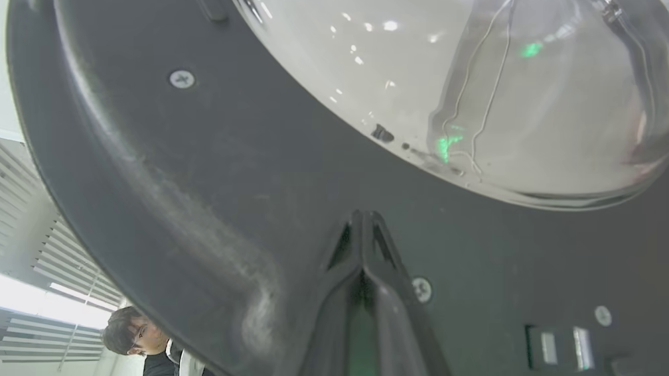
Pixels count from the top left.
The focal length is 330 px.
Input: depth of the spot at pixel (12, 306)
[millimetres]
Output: 2514 millimetres.
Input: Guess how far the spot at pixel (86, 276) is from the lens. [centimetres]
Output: 318.9 centimetres.
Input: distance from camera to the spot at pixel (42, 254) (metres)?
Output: 2.709 metres.
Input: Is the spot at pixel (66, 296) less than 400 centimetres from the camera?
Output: Yes.
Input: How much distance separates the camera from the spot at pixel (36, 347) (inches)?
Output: 108.0 inches.
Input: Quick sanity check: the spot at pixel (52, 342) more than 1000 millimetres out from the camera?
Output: Yes.
